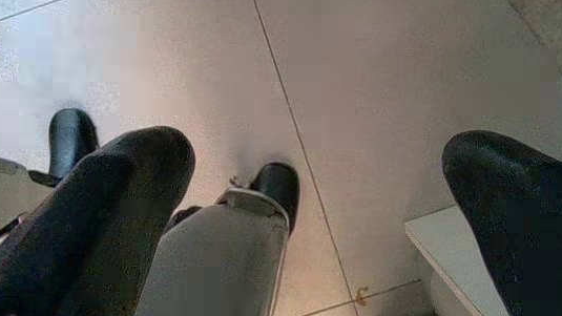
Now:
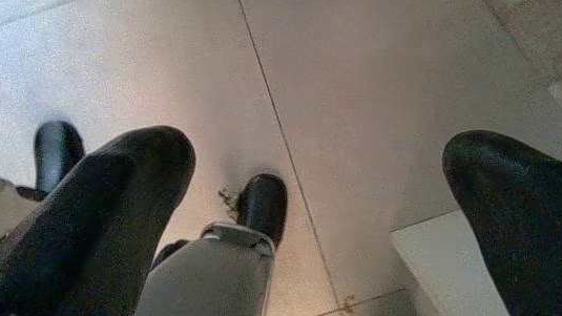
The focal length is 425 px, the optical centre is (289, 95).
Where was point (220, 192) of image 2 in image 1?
[231, 180]
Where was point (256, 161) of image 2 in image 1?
[268, 149]
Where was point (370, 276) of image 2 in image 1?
[384, 268]
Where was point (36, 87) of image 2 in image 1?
[49, 77]
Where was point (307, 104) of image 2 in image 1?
[318, 92]
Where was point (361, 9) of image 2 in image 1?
out of view
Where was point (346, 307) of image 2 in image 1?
[359, 298]
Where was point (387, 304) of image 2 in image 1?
[401, 297]
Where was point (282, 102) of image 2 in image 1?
[293, 90]
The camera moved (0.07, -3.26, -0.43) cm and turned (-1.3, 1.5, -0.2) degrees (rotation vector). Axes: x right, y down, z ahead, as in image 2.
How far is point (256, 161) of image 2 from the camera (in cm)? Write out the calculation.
In image 1: (268, 149)
Lens distortion: small
With the camera's turn undone = (268, 149) rotated by (1.3, -1.5, 0.2) degrees = (257, 139)
Disparity in y = 139 − 161 = -22 px
Pixels from centre = 139 − 95 = 44 px
Depth = (focal length × move down − pixels from centre × move ahead) / disparity = (425 × (-3.26) − 44 × (-0.43)) / (-22) = (-1385.5 − (-18.92)) / (-22) = -1366.58 / (-22) = 62.1 cm
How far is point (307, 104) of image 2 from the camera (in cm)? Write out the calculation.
In image 1: (318, 92)
Lens distortion: small
With the camera's turn undone = (318, 92) rotated by (1.3, -1.5, 0.2) degrees = (307, 82)
Disparity in y = 82 − 104 = -22 px
Pixels from centre = 82 − 95 = -13 px
Depth = (focal length × move down − pixels from centre × move ahead) / disparity = (425 × (-3.26) − (-13) × (-0.43)) / (-22) = (-1385.5 − 5.59) / (-22) = -1391.09 / (-22) = 63.2 cm
